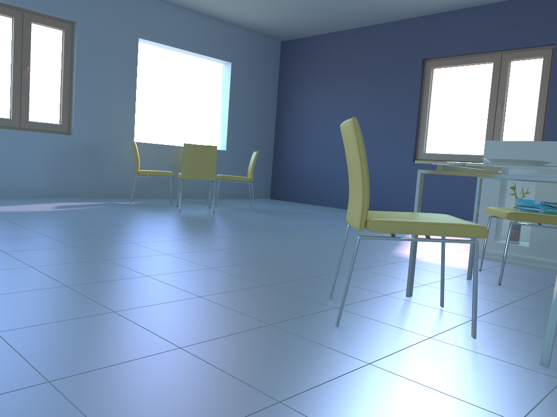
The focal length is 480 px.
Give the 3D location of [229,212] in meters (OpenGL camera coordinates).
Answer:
(-0.53, -0.04, -5.25)

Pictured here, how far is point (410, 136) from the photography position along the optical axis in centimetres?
606

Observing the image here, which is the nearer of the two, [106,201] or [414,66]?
[106,201]

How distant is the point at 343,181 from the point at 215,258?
4385 mm

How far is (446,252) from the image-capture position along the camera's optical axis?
346 centimetres

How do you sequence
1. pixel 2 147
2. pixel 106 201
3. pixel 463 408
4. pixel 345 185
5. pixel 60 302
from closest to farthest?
pixel 463 408
pixel 60 302
pixel 2 147
pixel 106 201
pixel 345 185

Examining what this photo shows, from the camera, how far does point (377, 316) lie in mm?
1771

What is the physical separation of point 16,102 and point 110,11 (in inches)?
60.1

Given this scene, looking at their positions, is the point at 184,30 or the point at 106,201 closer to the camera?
the point at 106,201

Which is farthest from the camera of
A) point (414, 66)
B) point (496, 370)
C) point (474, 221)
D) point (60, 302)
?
point (414, 66)

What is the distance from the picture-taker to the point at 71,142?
215 inches

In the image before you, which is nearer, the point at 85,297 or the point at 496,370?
the point at 496,370

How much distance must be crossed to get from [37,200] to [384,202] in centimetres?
412

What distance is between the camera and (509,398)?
3.85ft

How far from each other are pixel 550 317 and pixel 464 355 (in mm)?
266

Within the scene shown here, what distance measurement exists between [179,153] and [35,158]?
1831 millimetres

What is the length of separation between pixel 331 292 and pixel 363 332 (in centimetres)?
37

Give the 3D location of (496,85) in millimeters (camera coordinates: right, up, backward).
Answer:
(2424, 1371, -5368)

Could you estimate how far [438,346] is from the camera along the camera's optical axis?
1.50m

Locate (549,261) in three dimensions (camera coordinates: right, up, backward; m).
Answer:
(1.67, -0.33, -2.98)

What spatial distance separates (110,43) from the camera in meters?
5.66

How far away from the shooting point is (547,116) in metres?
4.97

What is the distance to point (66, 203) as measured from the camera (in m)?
4.94
